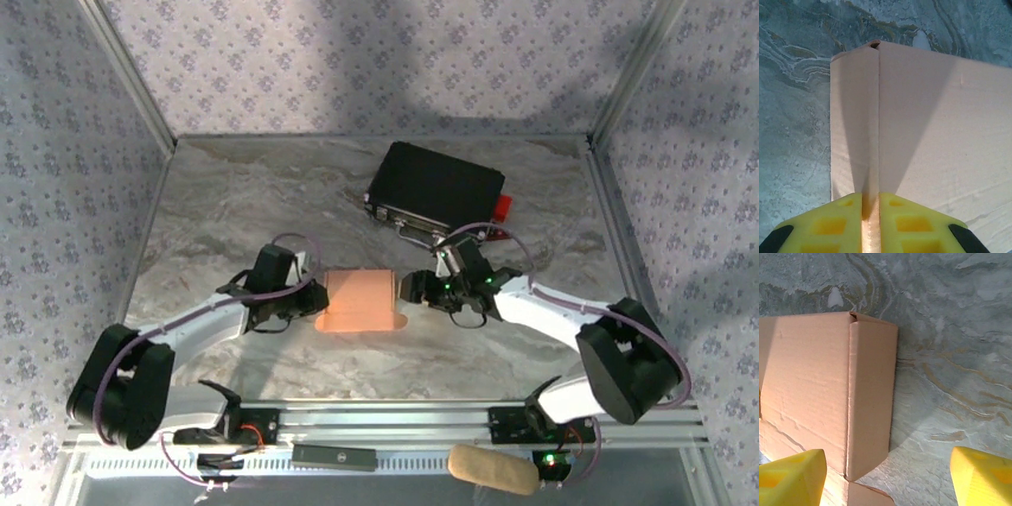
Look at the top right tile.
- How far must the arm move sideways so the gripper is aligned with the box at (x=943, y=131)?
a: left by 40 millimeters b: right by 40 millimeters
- b
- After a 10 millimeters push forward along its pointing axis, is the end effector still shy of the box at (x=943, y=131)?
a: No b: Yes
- b
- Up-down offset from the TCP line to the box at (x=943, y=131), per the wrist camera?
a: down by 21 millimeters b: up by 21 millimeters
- b
